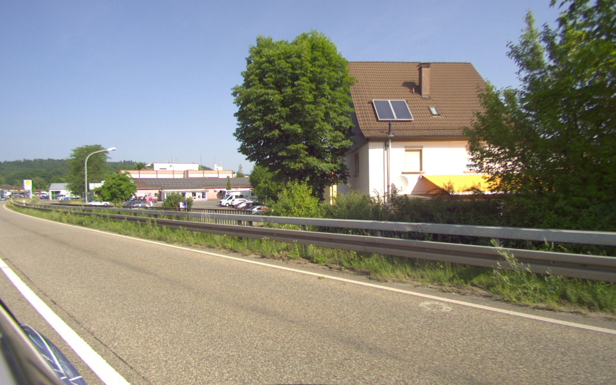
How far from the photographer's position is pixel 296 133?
16.4 metres

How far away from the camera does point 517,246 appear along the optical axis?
466 centimetres

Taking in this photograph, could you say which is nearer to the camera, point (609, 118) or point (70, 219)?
point (609, 118)

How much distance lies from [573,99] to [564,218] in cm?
202

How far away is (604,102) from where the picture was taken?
4887 millimetres

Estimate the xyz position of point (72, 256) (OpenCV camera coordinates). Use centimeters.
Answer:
(-664, 181, 922)

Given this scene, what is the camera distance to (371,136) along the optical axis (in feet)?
58.6

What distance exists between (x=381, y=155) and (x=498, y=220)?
11307 mm

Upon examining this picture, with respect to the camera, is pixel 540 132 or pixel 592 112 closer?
pixel 592 112

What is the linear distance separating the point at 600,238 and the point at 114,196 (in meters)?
46.5

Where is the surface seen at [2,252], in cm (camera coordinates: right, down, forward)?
(-947, 186, 1007)

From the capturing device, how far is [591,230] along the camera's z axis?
5.18m

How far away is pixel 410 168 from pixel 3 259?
17217 mm

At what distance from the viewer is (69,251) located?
1012 centimetres

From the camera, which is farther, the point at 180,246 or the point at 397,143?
the point at 397,143

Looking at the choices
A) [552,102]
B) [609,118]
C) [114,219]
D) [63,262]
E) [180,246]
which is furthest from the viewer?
[114,219]

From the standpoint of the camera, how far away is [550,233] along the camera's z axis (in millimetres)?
5532

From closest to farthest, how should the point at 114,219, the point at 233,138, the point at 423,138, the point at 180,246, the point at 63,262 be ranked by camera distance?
the point at 63,262, the point at 180,246, the point at 114,219, the point at 423,138, the point at 233,138

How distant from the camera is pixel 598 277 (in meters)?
3.94

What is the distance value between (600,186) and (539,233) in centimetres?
118

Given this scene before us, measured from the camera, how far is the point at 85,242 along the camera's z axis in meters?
12.4

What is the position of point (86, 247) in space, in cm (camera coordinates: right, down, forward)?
(-738, 185, 1088)

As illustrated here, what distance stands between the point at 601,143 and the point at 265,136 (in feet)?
49.2
